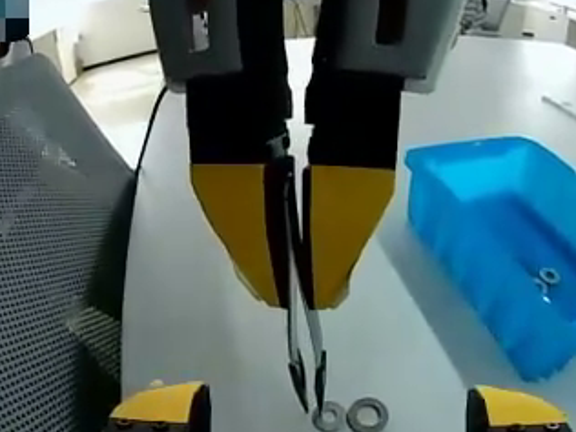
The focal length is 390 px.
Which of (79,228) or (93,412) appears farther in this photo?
(79,228)

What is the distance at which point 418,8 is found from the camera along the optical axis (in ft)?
0.244

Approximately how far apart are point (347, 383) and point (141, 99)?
314.5 cm

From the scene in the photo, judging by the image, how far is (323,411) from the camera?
16.5cm

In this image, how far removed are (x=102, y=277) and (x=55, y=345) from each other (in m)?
0.080

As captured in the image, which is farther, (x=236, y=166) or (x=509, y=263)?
(x=509, y=263)

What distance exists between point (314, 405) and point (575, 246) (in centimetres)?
21.2

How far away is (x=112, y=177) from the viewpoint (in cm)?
33.0

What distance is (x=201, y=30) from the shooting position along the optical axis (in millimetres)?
87

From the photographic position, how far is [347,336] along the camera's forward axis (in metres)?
0.199

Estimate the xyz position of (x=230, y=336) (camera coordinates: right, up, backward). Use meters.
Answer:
(-0.033, -0.066, -0.205)

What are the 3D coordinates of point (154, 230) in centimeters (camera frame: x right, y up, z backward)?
(-10.4, -1.1, -28.7)

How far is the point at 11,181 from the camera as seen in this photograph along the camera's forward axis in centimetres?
21.0

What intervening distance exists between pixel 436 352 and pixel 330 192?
136mm

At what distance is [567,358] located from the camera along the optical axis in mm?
148

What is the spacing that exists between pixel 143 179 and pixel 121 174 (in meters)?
0.023

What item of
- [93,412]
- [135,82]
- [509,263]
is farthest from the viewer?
[135,82]

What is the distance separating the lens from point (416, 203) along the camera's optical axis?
0.249 meters

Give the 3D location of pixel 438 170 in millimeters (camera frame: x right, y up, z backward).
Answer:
(106, 33, -258)

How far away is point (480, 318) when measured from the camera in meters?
0.196

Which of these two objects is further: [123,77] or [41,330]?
[123,77]

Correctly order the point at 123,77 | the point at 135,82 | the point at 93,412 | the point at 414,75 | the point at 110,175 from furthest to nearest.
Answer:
1. the point at 123,77
2. the point at 135,82
3. the point at 110,175
4. the point at 93,412
5. the point at 414,75

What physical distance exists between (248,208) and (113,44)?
4864 mm
